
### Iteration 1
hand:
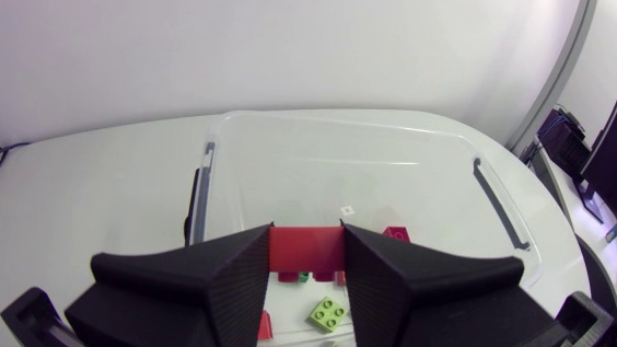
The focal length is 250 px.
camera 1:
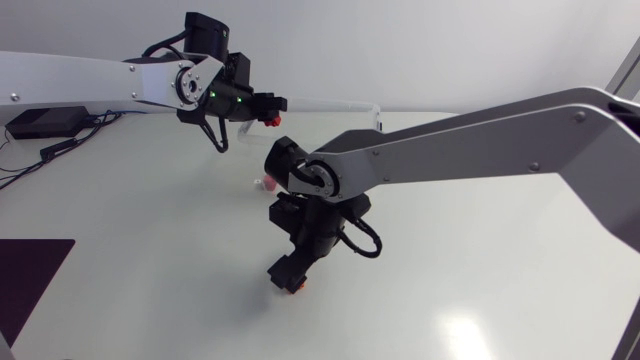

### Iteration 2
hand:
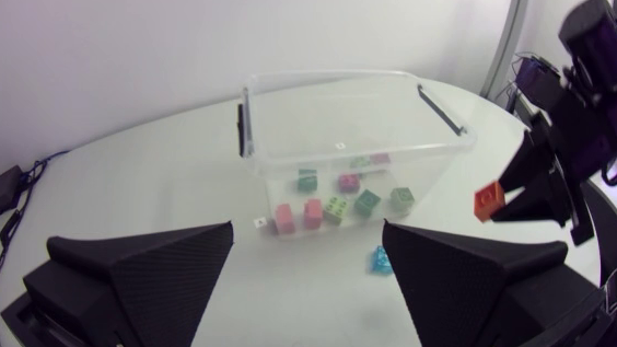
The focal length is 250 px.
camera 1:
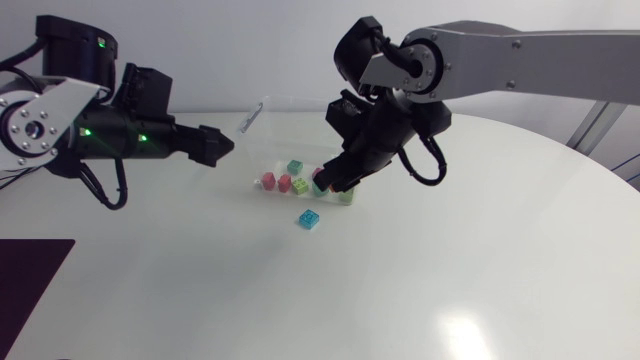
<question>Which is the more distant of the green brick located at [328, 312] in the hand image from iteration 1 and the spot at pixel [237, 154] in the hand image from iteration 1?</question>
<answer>the green brick located at [328, 312] in the hand image from iteration 1</answer>
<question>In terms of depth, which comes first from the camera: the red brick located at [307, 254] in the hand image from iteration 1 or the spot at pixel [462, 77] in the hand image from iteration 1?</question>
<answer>the red brick located at [307, 254] in the hand image from iteration 1</answer>
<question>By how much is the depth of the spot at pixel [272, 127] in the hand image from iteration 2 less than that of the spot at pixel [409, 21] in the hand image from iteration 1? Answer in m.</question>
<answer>0.080 m</answer>
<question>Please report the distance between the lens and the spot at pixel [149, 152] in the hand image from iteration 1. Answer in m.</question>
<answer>0.365 m</answer>
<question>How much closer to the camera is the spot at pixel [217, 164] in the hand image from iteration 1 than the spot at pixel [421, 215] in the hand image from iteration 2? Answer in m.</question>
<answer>0.222 m</answer>
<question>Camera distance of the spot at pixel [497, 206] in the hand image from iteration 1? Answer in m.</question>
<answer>0.208 m</answer>
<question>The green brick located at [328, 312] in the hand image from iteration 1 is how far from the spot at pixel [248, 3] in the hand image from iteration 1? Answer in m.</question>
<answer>0.465 m</answer>
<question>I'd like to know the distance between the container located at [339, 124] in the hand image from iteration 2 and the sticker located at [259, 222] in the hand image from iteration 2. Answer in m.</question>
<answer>0.205 m</answer>
